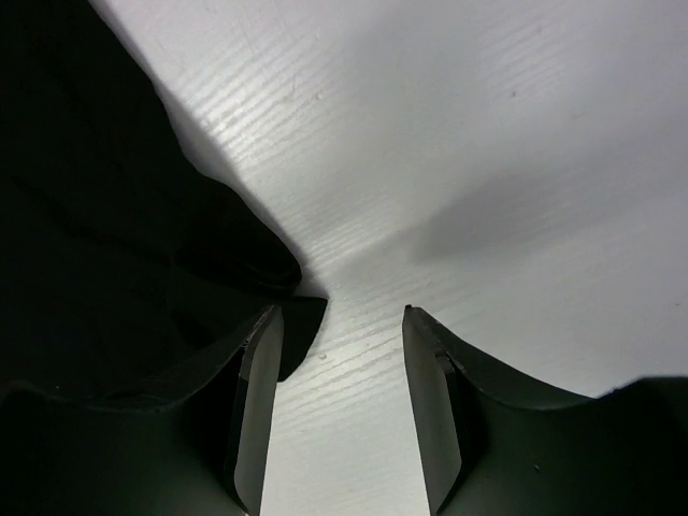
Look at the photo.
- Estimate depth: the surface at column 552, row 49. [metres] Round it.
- 0.13 m
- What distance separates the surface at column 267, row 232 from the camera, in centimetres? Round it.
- 17 cm
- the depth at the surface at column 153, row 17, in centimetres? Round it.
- 16 cm
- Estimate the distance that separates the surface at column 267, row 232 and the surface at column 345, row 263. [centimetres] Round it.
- 3 cm
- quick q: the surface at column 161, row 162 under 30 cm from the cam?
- yes
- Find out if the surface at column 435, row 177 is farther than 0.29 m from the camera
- no
